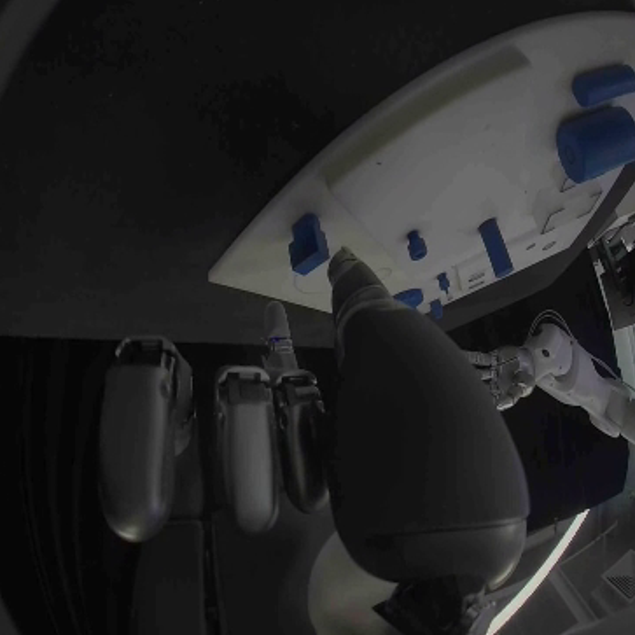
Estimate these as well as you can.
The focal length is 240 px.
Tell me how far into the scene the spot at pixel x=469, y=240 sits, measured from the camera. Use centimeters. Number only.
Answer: 17.8
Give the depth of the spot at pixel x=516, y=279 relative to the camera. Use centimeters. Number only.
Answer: 37.3
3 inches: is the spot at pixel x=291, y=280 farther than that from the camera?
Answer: yep
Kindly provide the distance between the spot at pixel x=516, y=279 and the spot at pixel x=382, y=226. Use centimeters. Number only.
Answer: 43.1
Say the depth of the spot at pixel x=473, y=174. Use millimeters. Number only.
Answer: 110
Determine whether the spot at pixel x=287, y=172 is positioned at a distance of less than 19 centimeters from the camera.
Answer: yep
